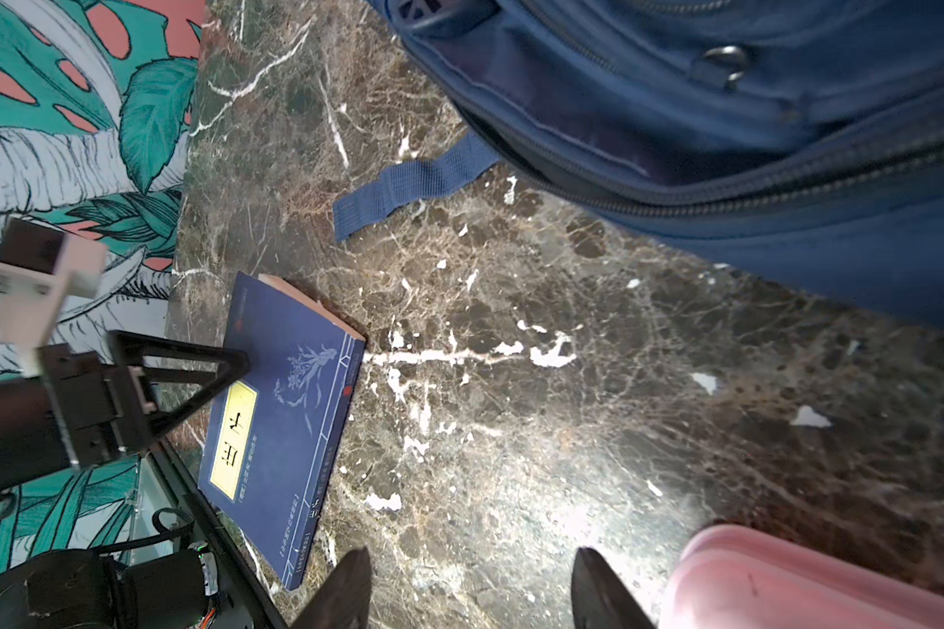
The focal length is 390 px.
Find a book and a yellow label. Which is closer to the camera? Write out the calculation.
Book: pixel (279, 414), depth ≈ 28.5 cm
Yellow label: pixel (233, 438), depth ≈ 31.4 cm
Compare the depths: 28.5 < 31.4
Closer: book
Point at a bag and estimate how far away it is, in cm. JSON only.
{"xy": [869, 192], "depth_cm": 7.1}
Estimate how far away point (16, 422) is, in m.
0.202
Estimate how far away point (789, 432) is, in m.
0.117
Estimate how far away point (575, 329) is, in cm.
16.0
